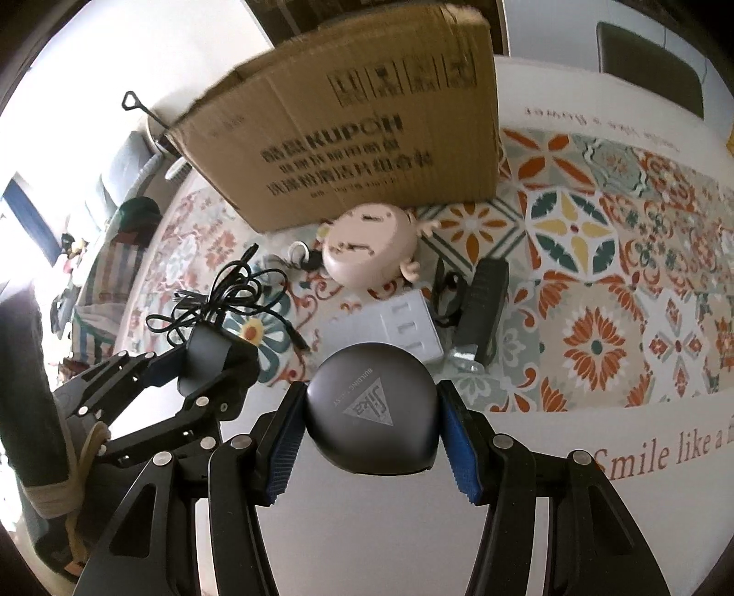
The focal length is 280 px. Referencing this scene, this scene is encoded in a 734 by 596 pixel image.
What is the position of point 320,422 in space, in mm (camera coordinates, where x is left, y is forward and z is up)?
(19, 99, -40)

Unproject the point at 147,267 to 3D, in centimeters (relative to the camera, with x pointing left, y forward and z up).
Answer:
(37.8, 36.2, 8.2)

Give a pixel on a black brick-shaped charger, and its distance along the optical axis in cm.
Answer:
(483, 312), 15.6 cm

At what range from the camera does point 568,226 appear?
0.18 m

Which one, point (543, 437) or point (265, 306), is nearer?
point (543, 437)

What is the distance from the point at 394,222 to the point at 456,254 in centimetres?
5.5

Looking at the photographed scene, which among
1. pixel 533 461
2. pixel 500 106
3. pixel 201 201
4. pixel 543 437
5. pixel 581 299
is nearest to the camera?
pixel 533 461

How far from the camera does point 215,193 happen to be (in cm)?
36.3

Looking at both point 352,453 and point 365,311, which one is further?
point 365,311

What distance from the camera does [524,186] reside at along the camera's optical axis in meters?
0.21

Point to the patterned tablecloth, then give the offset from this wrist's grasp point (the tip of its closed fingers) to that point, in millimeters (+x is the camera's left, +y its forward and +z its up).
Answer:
(596,257), offset (-176, 38, 83)

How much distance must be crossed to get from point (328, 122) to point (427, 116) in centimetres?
6.3

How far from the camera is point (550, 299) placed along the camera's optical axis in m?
0.17

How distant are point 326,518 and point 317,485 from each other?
0.03 metres

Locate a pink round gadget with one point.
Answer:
[367,250]

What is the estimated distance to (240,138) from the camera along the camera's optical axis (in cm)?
15.3

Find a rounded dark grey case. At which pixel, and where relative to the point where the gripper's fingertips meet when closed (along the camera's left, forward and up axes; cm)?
(371, 413), offset (0.1, -3.2, 0.2)

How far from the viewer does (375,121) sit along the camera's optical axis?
0.15 m

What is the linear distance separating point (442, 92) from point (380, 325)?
15.2cm

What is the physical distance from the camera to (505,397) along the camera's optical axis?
6.28 inches

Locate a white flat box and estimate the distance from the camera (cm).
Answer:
[398,328], 17.9 cm

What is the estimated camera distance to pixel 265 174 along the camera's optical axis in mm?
192
